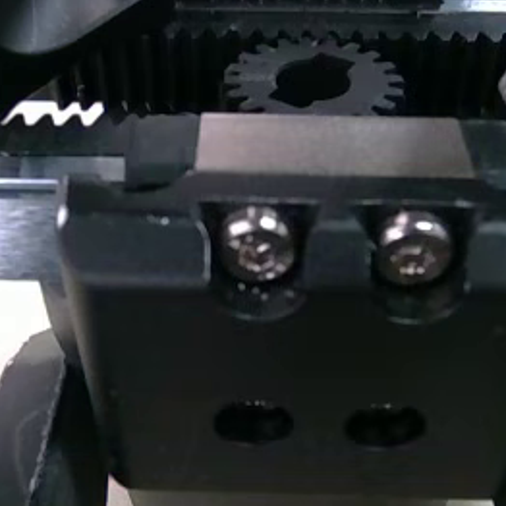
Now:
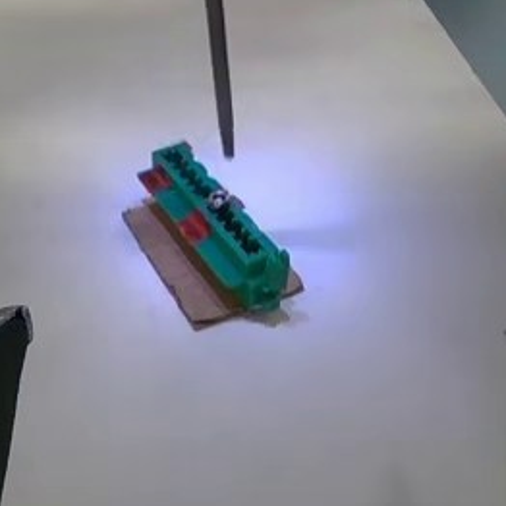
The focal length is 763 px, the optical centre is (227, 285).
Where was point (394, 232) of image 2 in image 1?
out of view
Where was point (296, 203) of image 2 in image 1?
out of view
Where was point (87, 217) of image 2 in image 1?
out of view
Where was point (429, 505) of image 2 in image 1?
out of view
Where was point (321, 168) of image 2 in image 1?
out of view
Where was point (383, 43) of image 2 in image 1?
out of view
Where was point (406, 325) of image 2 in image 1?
out of view
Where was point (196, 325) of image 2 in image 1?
out of view
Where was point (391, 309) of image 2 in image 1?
out of view
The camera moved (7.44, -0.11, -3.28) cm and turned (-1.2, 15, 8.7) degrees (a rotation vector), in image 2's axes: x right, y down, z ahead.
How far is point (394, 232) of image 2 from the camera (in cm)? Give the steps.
In image 1: out of view, so can't triangulate
Depth by eye ≈ 19.1 cm
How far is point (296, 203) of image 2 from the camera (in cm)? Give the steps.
In image 1: out of view, so can't triangulate
Depth by eye ≈ 19.7 cm
